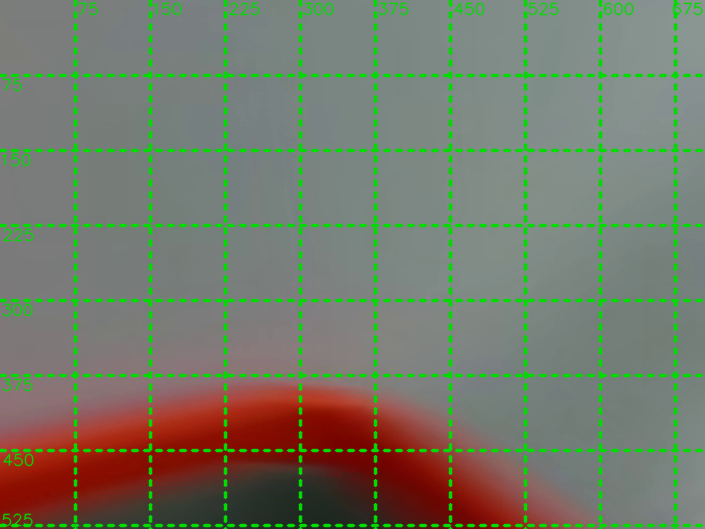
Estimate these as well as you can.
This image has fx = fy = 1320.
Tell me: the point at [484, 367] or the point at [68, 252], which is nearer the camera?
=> The point at [68, 252]
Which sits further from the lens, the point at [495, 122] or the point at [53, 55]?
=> The point at [495, 122]
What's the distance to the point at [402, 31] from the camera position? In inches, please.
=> 13.3 inches
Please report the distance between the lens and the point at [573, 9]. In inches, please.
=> 15.2 inches
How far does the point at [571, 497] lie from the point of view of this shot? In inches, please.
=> 23.0 inches
